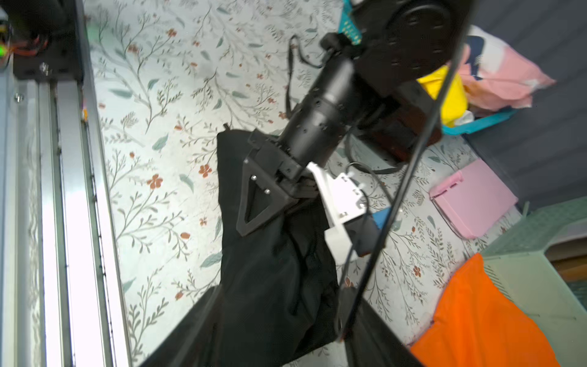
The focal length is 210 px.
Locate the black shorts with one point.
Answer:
[269,286]

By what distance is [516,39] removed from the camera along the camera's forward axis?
0.408 metres

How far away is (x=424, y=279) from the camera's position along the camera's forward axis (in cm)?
32.1

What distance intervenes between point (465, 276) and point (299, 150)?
35.0cm

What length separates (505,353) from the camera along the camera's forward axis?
29.2 centimetres

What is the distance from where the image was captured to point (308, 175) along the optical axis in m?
0.199

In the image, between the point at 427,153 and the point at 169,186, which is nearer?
the point at 169,186

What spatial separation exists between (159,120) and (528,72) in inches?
23.11

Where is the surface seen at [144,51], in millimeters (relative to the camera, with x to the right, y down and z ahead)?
(-242, -207, 354)

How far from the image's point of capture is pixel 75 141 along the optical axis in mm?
269

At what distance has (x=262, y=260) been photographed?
223 mm

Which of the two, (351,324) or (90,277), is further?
(90,277)

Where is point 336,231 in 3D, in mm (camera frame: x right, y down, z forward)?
(45, 42, 183)

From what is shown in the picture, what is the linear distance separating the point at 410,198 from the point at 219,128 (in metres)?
0.357

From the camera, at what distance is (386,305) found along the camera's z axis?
0.956 ft

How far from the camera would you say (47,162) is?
0.252 m

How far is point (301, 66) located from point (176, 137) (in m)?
0.294

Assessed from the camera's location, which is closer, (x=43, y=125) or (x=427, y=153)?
(x=43, y=125)
